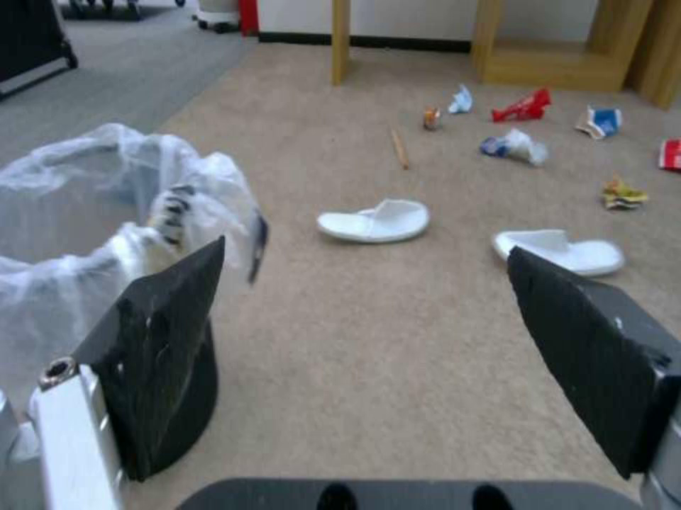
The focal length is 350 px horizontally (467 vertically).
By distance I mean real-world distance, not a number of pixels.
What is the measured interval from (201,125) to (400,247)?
2.766 feet

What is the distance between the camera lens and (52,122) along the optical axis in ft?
4.019

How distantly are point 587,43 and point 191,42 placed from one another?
85.56 inches

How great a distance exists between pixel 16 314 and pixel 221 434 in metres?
0.277

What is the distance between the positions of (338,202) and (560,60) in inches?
49.65

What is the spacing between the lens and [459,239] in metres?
0.777

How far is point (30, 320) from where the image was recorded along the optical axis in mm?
260

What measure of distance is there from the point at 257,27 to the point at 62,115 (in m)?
1.221

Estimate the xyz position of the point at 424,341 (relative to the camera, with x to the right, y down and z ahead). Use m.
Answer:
(0.137, 0.104, 0.587)

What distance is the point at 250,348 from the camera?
0.574 meters

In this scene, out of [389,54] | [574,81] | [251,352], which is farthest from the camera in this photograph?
[389,54]

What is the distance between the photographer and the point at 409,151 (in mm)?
1074

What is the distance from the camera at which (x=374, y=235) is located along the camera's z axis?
0.752 meters

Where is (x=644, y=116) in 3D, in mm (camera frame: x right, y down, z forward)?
(1120, -401, 1288)

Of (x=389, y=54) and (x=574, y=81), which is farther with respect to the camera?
(x=389, y=54)

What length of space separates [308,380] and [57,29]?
1912mm

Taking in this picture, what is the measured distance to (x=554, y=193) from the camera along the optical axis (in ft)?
2.994

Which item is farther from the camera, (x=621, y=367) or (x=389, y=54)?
(x=389, y=54)

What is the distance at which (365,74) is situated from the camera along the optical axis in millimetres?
1619

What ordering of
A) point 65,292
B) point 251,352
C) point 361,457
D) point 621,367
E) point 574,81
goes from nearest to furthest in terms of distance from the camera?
point 621,367 → point 65,292 → point 361,457 → point 251,352 → point 574,81

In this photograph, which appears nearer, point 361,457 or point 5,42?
point 361,457

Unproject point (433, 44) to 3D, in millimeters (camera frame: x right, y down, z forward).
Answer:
(502, -900, 1928)

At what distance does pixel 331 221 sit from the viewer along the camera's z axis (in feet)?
2.520
